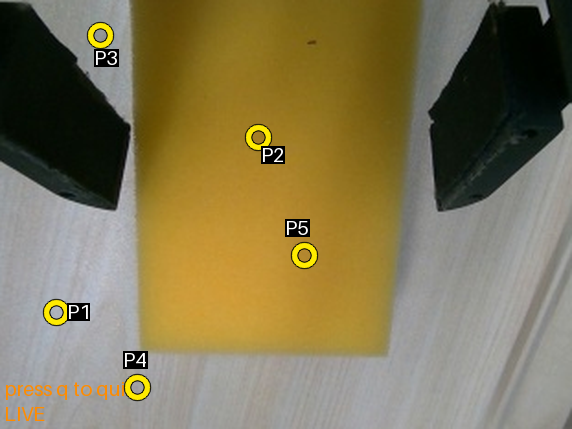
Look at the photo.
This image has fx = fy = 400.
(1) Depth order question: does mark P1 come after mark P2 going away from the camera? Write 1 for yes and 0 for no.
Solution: 1
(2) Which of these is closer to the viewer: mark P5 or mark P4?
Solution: mark P5
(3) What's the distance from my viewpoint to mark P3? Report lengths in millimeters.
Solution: 129
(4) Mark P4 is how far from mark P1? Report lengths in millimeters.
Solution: 40
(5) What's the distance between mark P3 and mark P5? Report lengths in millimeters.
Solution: 95
